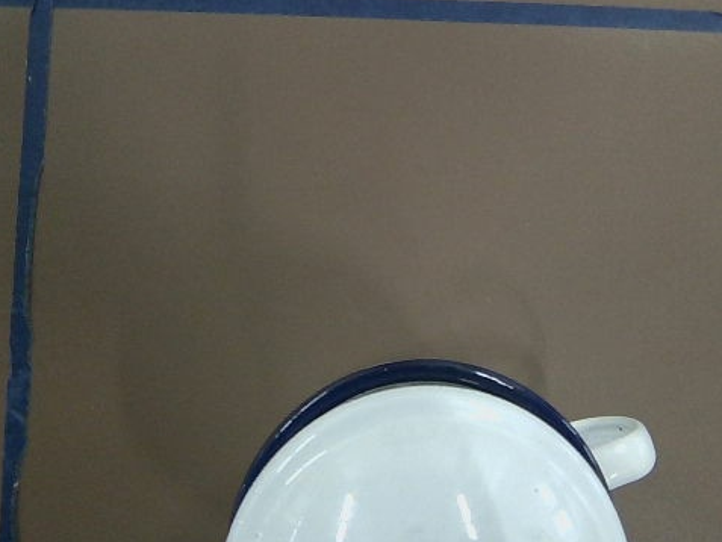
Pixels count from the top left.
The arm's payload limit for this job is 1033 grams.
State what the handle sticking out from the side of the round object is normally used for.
It is normally used for holding and lifting the object by hand.
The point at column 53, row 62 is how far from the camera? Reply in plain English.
It's 12.2in away.
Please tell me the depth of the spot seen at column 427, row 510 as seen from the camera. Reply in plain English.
About 6.9in from the camera.
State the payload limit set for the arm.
1033 grams
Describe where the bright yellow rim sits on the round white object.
The rim is dark blue, not yellow, and it curves around the object's outer edge.
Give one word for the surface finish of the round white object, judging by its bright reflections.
Glossy
